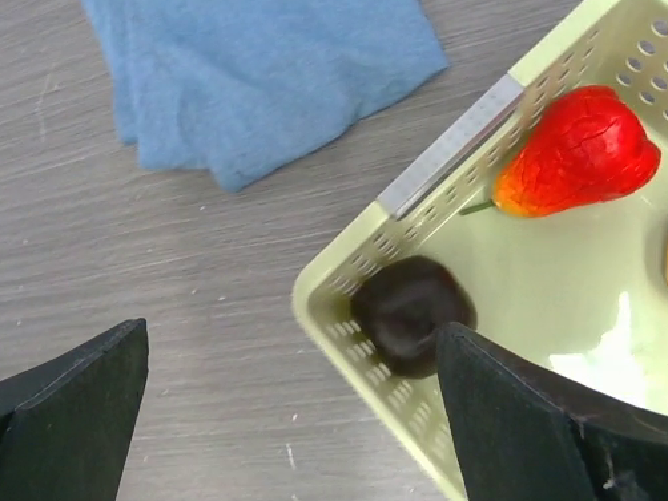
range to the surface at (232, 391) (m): 0.33
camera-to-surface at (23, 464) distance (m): 0.08
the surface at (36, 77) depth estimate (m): 0.40
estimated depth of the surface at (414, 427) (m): 0.24
